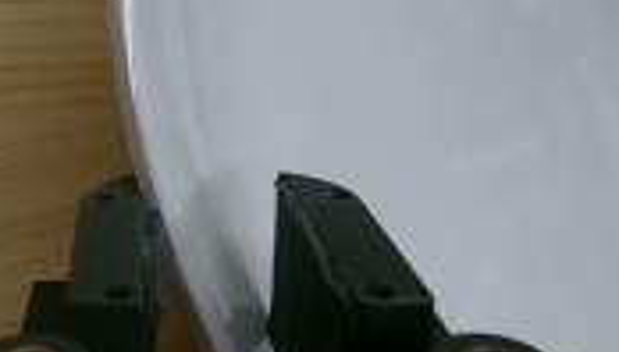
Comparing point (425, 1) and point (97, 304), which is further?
point (425, 1)

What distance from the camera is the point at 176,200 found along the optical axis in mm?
95

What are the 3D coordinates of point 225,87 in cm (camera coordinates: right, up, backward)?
(-1.5, 1.5, -13.5)

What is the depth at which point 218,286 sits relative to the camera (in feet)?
0.318

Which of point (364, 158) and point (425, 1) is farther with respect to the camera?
point (425, 1)

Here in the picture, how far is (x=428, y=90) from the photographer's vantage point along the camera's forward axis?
0.647 ft

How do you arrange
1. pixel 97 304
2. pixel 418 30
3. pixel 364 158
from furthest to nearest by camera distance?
1. pixel 418 30
2. pixel 364 158
3. pixel 97 304

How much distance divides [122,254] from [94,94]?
8.8cm

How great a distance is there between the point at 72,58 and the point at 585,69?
0.475ft

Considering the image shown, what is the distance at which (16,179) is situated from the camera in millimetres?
137

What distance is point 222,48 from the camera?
139 mm

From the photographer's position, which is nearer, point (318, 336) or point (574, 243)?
point (318, 336)

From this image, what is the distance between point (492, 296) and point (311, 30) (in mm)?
74

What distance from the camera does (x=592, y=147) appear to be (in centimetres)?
23.1

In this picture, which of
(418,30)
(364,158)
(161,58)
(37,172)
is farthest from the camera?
(418,30)

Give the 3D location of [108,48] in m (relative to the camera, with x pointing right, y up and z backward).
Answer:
(-0.045, 0.029, -0.170)

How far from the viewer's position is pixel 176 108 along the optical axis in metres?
0.101

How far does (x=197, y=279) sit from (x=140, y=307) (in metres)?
0.021

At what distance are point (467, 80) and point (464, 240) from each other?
0.044 m

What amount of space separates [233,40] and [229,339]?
0.067 m

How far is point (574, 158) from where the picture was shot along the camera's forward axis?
0.226 meters

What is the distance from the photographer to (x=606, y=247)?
0.221 metres

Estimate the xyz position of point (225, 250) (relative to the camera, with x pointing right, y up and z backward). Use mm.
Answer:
(-11, -10, -103)
